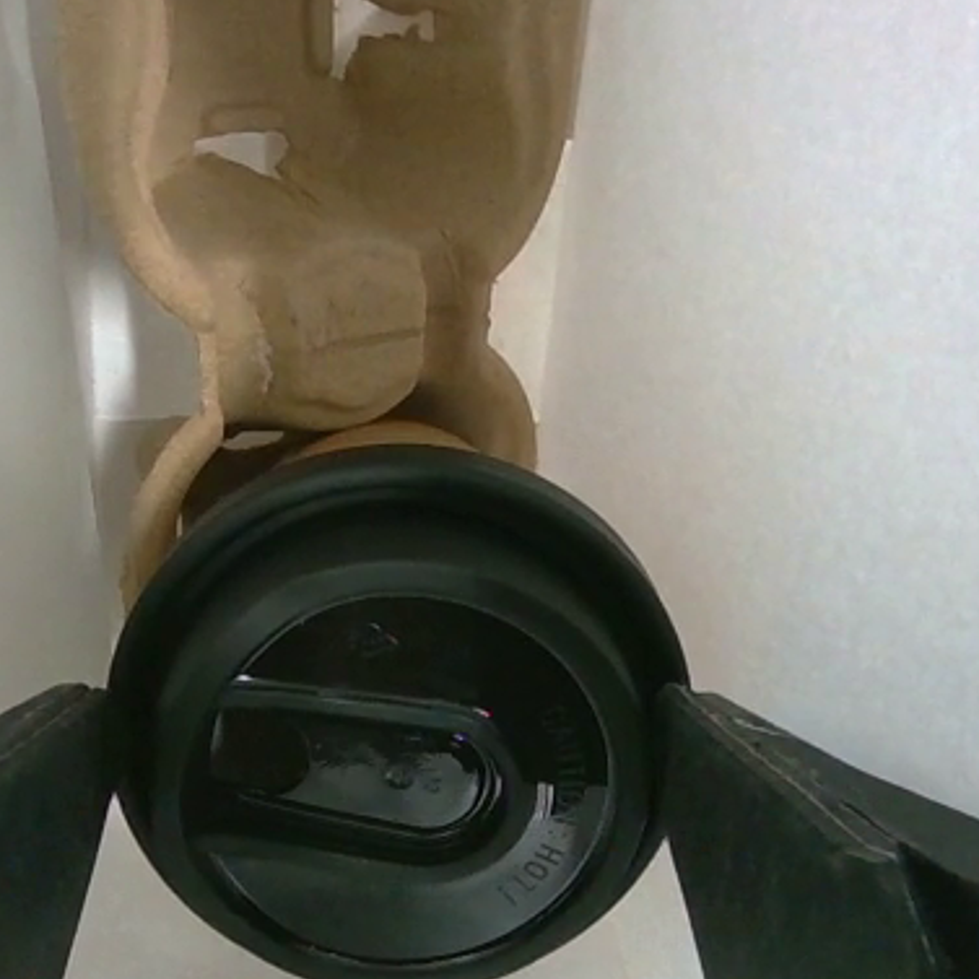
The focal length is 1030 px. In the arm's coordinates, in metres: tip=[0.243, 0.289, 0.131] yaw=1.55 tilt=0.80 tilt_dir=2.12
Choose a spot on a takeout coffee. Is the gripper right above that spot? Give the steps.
Takeout coffee: at (385, 697)
Where the gripper would land: (364, 665)
Gap right in the picture ~ -0.005 m (measured in the arm's xy plane; from this camera angle, the point appears right of the landing spot)
Gap up in the picture ~ 0.003 m
Picture right, in the arm's axes = (cos(yaw), sin(yaw)) = (cos(1.55), sin(1.55)) = (0.021, 1.000)
Picture up, in the arm's axes = (-sin(yaw), cos(yaw)) = (-1.000, 0.021)
Move = gap right * picture right + gap up * picture up = -0.005 * (0.021, 1.000) + 0.003 * (-1.000, 0.021) = (-0.003, -0.005) m
Target = tip + move = (0.243, 0.289) + (-0.003, -0.005) = (0.240, 0.284) m
Distance to move = sqrt((-0.003)**2 + (-0.005)**2) = 0.006 m
Lined up (within 0.02 m)? 0.006 < 0.02, so yes
